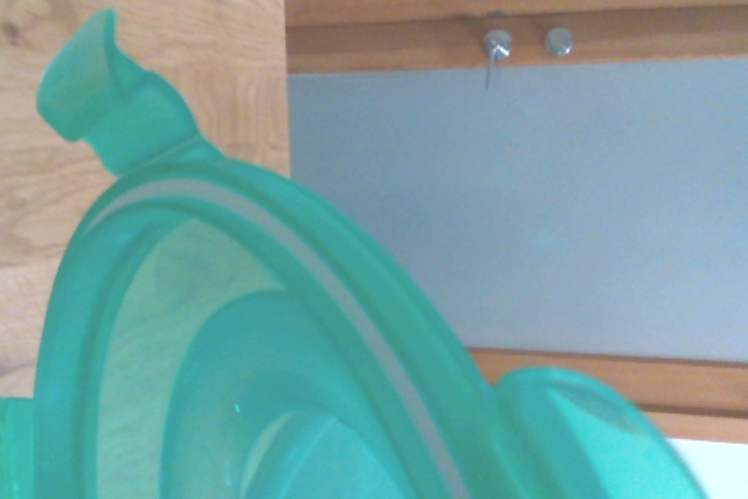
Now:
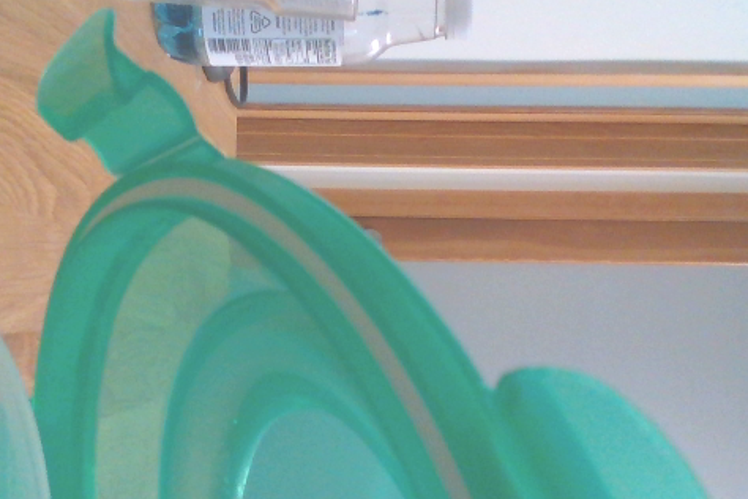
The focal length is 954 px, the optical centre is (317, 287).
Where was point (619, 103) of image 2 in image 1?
out of view
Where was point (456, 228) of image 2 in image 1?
[665, 20]
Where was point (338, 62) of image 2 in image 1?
out of view
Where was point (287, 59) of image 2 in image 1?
out of view
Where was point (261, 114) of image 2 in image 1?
out of view
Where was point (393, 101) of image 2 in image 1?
out of view
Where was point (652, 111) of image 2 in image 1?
out of view
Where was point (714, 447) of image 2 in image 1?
out of view
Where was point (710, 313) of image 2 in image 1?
out of view
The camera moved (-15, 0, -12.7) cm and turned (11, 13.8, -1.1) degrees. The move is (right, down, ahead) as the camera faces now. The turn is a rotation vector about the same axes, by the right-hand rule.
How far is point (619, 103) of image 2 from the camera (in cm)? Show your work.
Match in image 1: out of view, so can't triangulate
Depth by eye ≈ 266.8 cm
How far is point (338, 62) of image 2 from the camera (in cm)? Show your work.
Match in image 1: out of view, so can't triangulate
Depth by eye ≈ 65.5 cm
